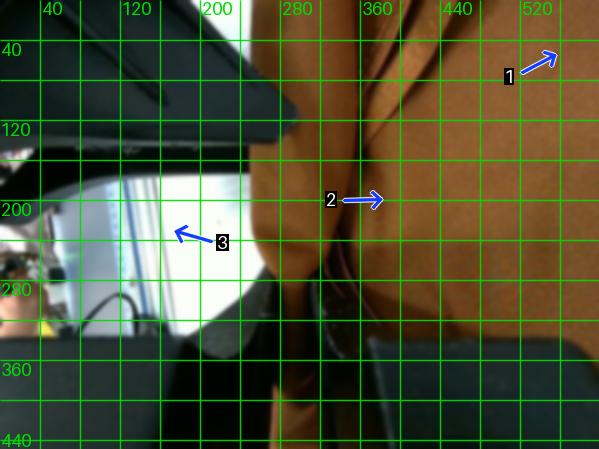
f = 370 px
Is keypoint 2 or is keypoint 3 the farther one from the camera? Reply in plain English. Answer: Keypoint 3, it's more distant.
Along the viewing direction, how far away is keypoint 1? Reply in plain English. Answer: Around 8.6 centimetres.
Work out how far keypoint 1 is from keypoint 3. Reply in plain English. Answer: Close to 23.5 centimetres.
